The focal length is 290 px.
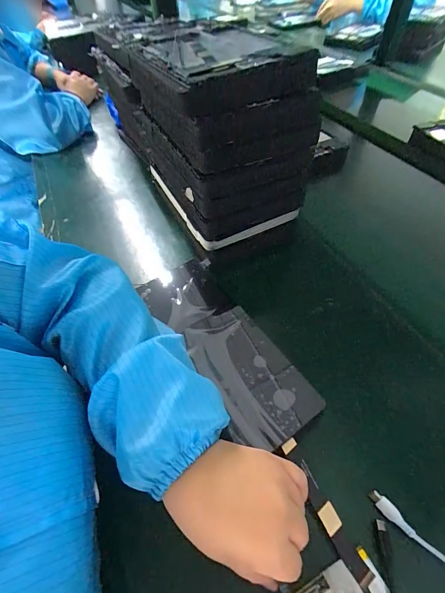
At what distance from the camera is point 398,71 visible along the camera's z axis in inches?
33.57

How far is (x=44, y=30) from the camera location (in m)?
1.291

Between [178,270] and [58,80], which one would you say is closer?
[178,270]

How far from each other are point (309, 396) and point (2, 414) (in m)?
0.242

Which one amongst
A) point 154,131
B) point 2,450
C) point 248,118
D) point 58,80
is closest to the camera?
point 2,450

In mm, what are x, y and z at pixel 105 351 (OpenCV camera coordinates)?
(-98, 46, 246)

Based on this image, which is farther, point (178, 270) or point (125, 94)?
point (125, 94)

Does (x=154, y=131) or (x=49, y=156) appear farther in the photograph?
(x=49, y=156)

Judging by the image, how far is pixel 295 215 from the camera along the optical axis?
1.422 ft

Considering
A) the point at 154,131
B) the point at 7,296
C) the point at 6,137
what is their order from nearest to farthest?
the point at 7,296, the point at 154,131, the point at 6,137

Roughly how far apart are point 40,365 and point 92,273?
0.326 ft

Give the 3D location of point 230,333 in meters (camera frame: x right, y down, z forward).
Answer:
(0.009, 0.042, 0.333)

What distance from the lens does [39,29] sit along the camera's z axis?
4.346 feet

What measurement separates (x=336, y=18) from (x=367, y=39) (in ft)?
0.645

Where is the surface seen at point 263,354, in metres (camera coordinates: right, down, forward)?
(0.044, 0.062, 0.313)

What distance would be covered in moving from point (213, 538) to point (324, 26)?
1491 millimetres

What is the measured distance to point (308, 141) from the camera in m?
0.351

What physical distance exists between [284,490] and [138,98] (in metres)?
0.545

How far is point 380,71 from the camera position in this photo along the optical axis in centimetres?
82.5

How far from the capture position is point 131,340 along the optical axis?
25.1 centimetres

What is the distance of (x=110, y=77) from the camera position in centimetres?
54.4

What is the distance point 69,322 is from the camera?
0.243 metres

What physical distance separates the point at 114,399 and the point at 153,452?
0.171 feet
